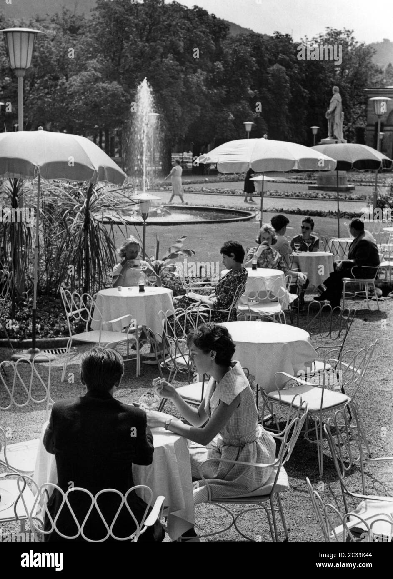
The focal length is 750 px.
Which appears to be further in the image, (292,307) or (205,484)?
(292,307)

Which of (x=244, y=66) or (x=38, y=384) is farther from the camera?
(x=244, y=66)

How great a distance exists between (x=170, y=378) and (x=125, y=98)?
3931cm

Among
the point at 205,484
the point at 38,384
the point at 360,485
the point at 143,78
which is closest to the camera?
the point at 205,484

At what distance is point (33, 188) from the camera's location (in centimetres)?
888

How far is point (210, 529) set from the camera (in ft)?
13.1

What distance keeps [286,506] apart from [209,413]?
94 centimetres

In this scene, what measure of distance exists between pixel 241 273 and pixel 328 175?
87.8 ft

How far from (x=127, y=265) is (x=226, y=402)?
14.5 ft

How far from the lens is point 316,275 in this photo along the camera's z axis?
9961 millimetres

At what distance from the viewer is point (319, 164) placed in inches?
393

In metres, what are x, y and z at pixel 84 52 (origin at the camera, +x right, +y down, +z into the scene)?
(-6.96, -14.72, 46.53)

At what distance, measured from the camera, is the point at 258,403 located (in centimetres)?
592

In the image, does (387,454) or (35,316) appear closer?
(387,454)

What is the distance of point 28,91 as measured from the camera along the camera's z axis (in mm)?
44812

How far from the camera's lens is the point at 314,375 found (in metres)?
5.47

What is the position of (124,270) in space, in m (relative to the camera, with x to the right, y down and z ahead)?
(-0.75, -0.20, 7.83)

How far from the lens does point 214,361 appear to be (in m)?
3.62

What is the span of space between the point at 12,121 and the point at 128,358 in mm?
40428

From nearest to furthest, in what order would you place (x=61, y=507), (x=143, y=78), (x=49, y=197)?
1. (x=61, y=507)
2. (x=49, y=197)
3. (x=143, y=78)

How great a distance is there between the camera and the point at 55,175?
261 inches

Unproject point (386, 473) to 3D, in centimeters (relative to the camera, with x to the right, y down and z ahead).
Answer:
(120, 117, 474)

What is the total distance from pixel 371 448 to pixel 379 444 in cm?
10
